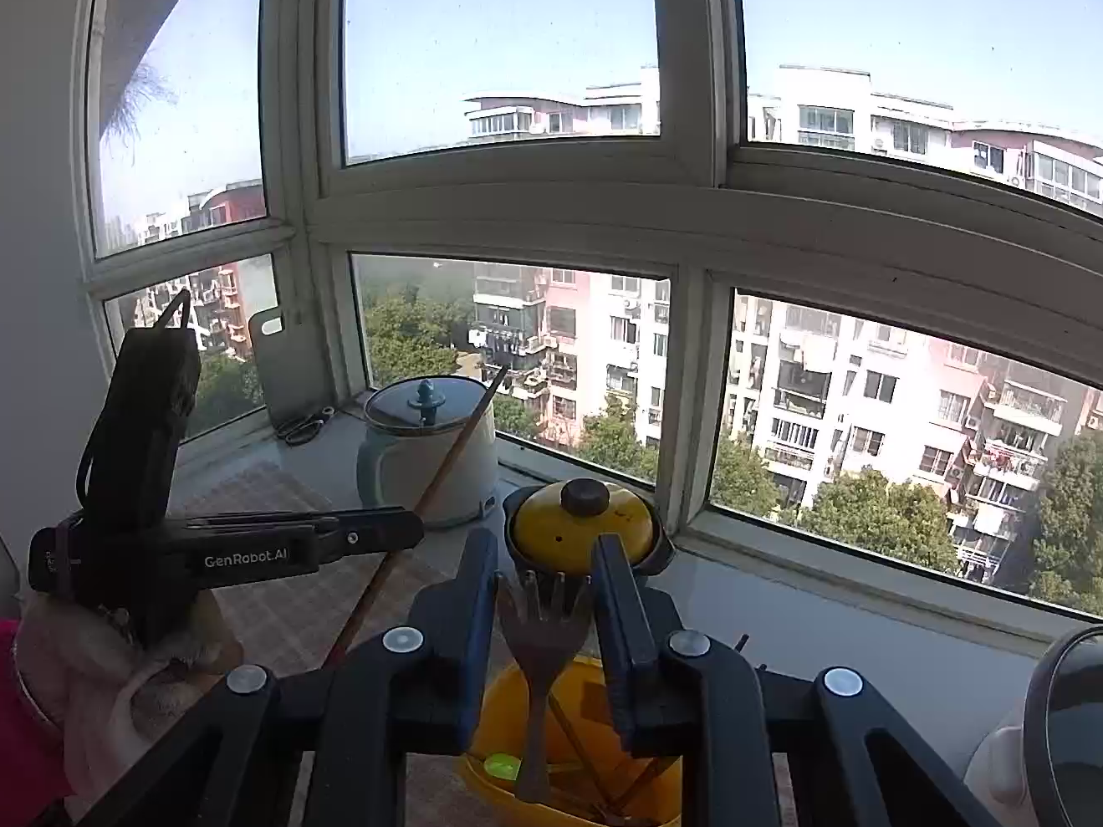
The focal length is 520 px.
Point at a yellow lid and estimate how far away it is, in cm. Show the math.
Position in the image: (558, 523)
Opposite edges: (514, 541), (649, 511)
Size in pixels = sqrt((649 - 514)^2 + (541 - 511)^2) = 138 px
True size: about 14.6 cm
Depth = focal length * true size / size in pixels = 520 * 14.6 / 138 = 55.0 cm
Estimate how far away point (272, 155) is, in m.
0.778
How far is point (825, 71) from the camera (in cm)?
36.8
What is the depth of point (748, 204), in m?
0.417
